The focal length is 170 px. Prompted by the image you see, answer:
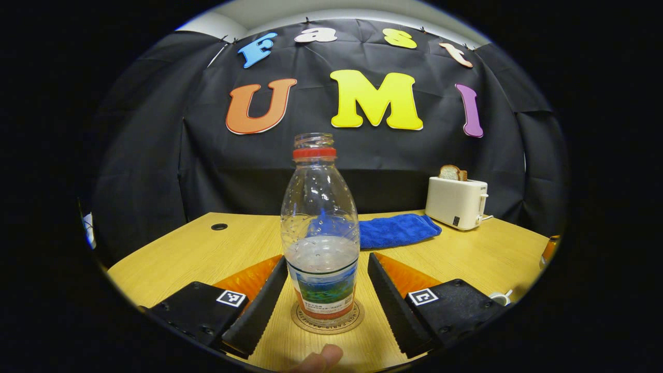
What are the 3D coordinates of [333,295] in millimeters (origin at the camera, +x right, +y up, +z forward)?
(2, -95, 103)

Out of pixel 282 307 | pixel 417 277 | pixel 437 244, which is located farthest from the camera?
pixel 437 244

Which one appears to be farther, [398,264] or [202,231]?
[202,231]

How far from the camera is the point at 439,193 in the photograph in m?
0.433

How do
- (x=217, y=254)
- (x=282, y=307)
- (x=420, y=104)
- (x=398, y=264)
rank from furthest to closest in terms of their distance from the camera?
(x=420, y=104)
(x=217, y=254)
(x=282, y=307)
(x=398, y=264)

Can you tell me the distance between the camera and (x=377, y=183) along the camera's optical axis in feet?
1.717

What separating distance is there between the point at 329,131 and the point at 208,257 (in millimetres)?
512

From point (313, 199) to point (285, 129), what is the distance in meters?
0.486

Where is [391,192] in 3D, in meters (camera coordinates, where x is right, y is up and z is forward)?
(0.209, -0.015, 0.537)

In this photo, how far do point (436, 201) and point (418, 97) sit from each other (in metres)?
0.460

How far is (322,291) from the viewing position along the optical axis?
101mm

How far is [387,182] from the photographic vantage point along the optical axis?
52.4 centimetres

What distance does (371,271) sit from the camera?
0.132 m

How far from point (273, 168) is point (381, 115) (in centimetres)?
41.8

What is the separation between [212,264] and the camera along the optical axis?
0.207 m

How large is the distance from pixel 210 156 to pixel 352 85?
621mm

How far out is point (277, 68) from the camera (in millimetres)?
496

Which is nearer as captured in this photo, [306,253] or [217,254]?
[306,253]

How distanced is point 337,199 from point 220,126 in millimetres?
654

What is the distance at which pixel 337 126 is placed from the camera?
19.64 inches

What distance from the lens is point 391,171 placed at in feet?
1.686

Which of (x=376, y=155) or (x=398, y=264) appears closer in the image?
(x=398, y=264)

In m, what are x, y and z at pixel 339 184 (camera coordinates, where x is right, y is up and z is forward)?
(0.005, 0.003, 0.103)
